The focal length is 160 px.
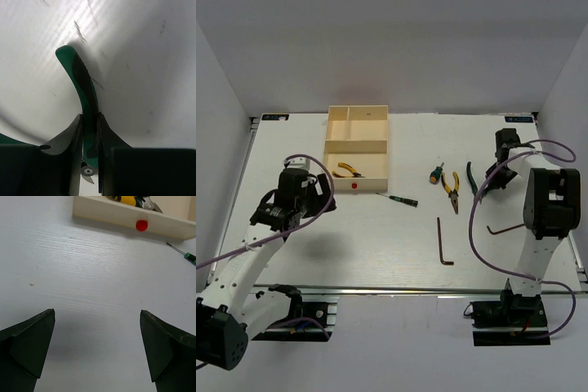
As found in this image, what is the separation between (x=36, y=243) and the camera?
0.261m

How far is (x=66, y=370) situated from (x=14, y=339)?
23.4cm

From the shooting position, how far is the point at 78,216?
269 millimetres

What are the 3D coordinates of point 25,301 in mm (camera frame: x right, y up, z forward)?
(-119, -12, 266)

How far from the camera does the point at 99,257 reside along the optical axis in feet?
0.929

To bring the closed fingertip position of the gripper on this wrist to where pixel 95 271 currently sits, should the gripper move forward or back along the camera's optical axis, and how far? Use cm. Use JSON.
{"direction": "forward", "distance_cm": 13.5}

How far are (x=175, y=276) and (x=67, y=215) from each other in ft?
0.754

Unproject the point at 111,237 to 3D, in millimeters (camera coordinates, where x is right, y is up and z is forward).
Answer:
(24, 101, 284)

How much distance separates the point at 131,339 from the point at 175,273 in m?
0.158

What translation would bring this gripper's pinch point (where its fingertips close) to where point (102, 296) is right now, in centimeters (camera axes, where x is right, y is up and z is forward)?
(1.0, 1.4, 14.1)

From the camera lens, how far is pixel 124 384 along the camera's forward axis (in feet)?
1.031

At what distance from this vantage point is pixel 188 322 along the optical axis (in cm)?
33.2

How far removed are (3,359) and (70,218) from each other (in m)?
0.248

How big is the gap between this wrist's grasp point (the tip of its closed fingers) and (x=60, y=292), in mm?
142

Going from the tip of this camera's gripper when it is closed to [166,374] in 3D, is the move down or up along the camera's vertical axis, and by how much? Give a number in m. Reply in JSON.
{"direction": "down", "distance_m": 0.026}

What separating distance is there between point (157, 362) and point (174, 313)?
0.254 m

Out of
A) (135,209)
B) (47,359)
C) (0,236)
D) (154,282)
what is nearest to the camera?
(135,209)

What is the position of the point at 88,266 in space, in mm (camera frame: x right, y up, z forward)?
(-17, 48, 281)

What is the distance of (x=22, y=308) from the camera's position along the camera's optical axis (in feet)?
0.872

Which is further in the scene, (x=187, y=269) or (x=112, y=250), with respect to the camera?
(x=187, y=269)

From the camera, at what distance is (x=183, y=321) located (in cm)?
32.9

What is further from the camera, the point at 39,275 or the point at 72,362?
the point at 72,362

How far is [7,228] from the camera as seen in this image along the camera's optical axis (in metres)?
0.252

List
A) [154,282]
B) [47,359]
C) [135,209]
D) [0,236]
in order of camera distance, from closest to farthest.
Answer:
[135,209]
[0,236]
[47,359]
[154,282]

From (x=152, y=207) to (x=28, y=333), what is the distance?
0.940 ft

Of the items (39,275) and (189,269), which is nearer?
(39,275)

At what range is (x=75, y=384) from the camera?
0.294 meters
